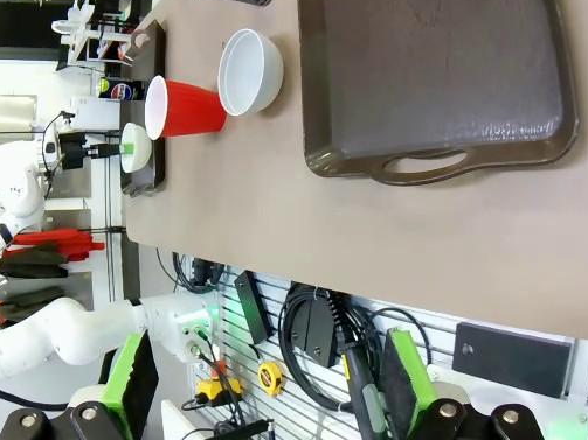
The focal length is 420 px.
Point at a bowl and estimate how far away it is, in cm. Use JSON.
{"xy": [250, 70], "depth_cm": 56.8}
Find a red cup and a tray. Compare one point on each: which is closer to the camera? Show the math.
Red cup: pixel (180, 110), depth ≈ 59.6 cm
Tray: pixel (435, 57), depth ≈ 32.9 cm
Comparison: 32.9 < 59.6
Closer: tray
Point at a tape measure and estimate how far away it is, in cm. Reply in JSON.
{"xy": [269, 372], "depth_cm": 82.3}
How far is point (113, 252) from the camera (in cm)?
446.3
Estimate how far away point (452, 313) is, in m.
0.338
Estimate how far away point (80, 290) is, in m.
4.292
